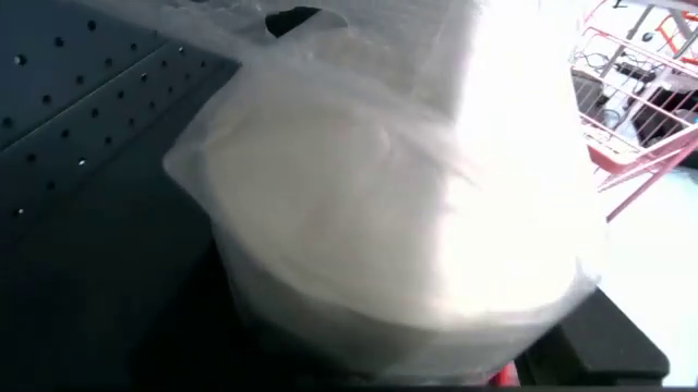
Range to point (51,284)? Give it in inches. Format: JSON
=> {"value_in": 7.9}
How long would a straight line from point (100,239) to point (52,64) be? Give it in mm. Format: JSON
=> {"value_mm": 108}
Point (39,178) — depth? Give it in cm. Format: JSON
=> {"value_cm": 21.4}
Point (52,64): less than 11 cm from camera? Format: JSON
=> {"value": false}
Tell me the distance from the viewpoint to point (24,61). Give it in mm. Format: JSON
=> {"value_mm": 194}
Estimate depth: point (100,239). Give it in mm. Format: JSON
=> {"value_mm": 224}
